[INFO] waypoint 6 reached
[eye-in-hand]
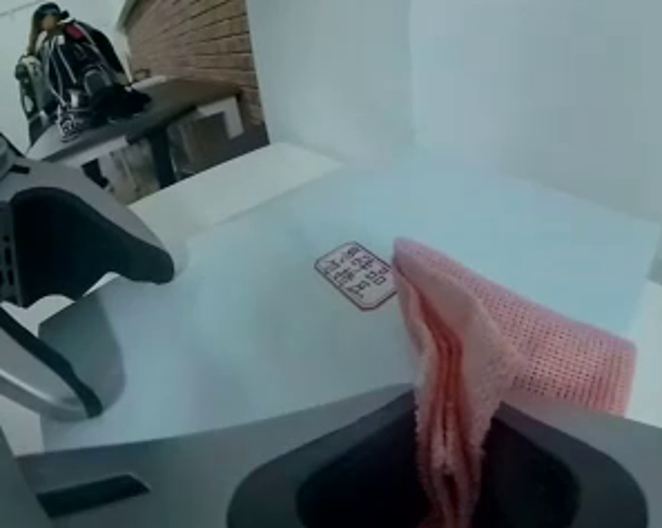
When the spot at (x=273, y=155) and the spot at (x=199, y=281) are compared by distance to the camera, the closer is the spot at (x=199, y=281).
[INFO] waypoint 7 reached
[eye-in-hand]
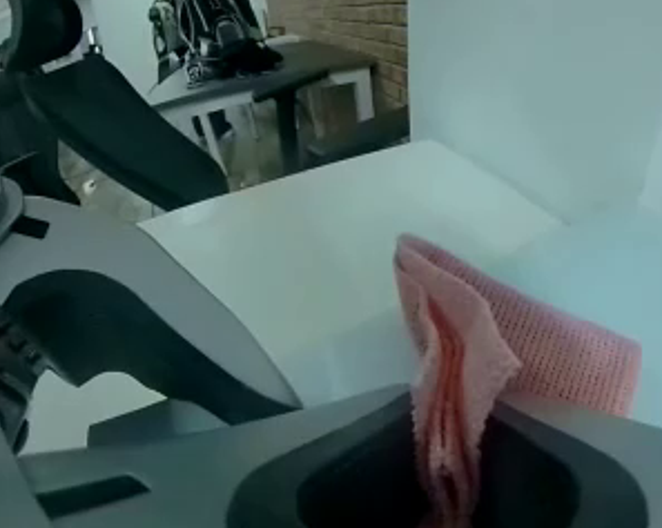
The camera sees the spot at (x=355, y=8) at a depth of 106.3 centimeters.
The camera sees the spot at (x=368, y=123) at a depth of 57.6 centimeters.
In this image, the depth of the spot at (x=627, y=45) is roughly 12.5 centimeters.
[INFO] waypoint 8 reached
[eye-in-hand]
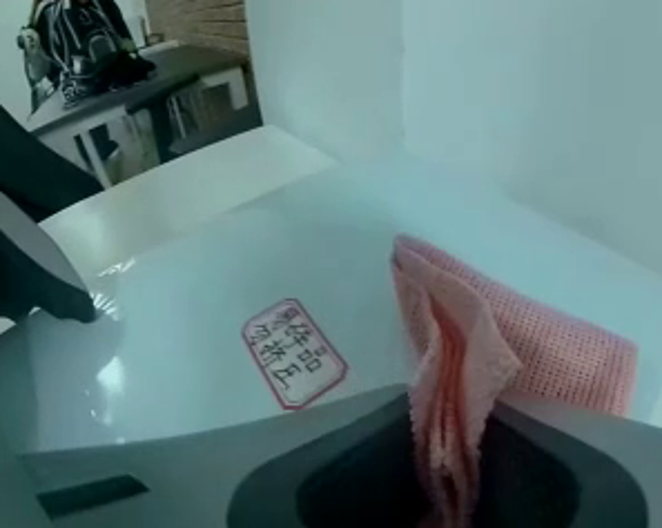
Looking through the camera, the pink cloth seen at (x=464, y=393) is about 9.7 centimeters away.
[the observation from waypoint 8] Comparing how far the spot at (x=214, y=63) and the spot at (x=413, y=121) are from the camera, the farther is the spot at (x=214, y=63).
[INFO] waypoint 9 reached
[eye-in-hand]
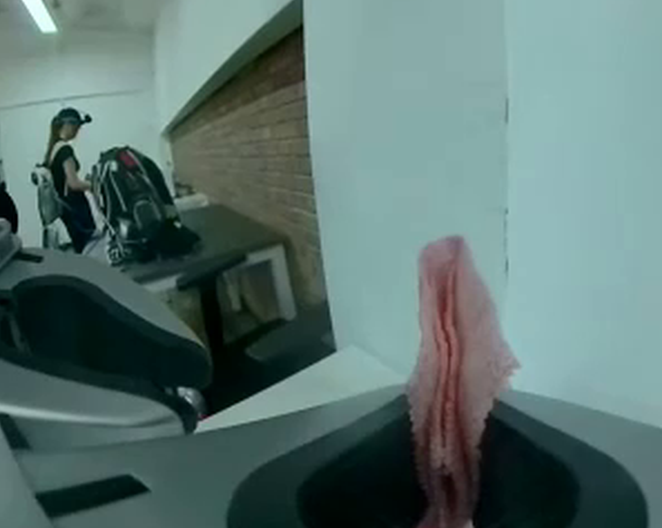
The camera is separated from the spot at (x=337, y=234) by 57.0 centimeters.
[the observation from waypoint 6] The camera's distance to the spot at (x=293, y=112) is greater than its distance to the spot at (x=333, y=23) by 18.3 centimeters.
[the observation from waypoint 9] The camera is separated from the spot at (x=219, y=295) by 117.8 centimeters.
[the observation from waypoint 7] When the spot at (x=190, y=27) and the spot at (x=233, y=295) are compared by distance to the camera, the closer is the spot at (x=233, y=295).
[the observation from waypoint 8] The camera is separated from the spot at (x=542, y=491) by 6.3 centimeters.
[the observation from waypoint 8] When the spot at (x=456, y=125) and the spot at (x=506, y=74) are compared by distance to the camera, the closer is the spot at (x=506, y=74).
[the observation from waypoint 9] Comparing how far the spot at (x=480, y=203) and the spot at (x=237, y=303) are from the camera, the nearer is the spot at (x=480, y=203).
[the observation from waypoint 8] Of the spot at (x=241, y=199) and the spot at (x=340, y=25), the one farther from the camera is the spot at (x=241, y=199).
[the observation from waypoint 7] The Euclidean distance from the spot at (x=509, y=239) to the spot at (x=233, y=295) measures 22.3 centimeters.
